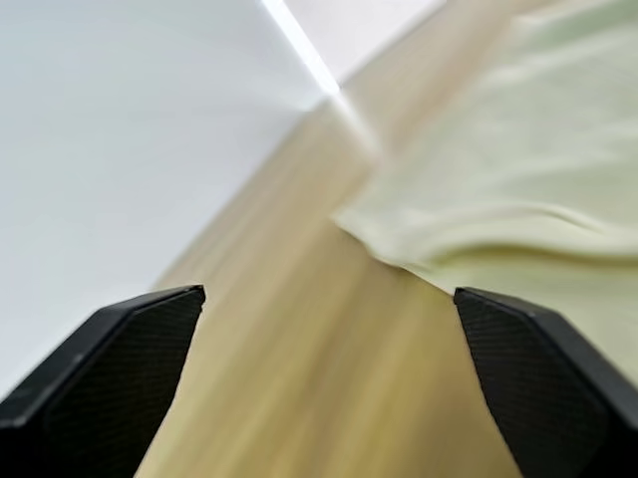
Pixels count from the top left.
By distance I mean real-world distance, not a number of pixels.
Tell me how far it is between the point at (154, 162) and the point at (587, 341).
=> 572mm
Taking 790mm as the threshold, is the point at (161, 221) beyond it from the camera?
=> no
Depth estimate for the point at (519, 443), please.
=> 68mm
